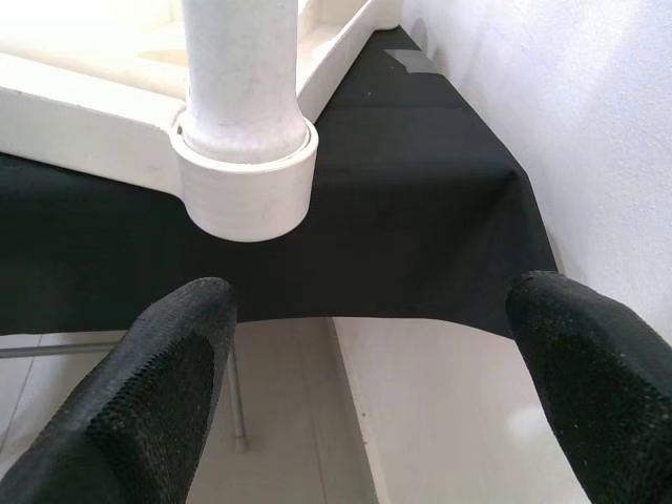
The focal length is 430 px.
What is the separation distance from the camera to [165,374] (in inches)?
2.56

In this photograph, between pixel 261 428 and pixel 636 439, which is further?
pixel 261 428

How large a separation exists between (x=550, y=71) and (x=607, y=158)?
84 millimetres

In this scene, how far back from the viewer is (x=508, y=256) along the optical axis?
28.7cm

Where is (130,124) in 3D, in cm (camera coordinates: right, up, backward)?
(-9.9, 5.8, -19.9)

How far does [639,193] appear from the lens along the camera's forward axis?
24.1cm

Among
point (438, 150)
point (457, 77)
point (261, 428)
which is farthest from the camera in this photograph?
point (261, 428)

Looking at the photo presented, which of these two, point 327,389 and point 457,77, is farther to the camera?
point 327,389

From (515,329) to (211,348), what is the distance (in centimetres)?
6.6

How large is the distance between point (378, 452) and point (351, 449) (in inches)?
2.52

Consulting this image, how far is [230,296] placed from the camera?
95 mm

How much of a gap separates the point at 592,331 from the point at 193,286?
0.246 ft

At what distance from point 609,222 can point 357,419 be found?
732 millimetres

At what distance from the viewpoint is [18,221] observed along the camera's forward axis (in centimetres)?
24.1

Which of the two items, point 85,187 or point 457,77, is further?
point 457,77

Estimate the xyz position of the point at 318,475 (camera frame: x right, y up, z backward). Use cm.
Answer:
(-4.1, -43.4, -80.8)

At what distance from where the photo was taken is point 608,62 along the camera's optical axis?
25.7cm

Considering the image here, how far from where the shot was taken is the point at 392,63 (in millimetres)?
434

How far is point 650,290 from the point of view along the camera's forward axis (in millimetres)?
238

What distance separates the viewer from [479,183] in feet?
0.922

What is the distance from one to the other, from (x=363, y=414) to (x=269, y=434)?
0.192 m

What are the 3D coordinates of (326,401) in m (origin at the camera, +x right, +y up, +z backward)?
(-0.029, -0.325, -0.895)

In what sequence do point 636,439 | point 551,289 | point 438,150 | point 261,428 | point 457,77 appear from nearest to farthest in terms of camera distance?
point 636,439
point 551,289
point 438,150
point 457,77
point 261,428
